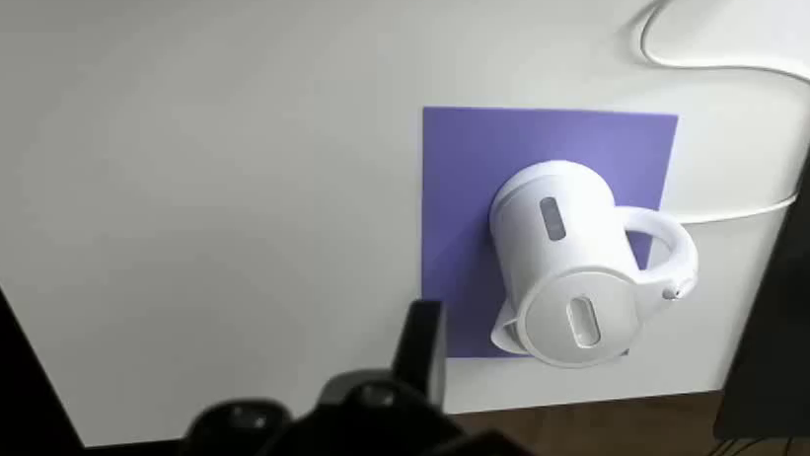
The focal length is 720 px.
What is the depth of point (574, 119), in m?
0.73
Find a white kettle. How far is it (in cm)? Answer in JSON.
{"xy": [584, 298], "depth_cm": 65.6}
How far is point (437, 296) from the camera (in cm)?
83.7
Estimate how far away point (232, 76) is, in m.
0.67
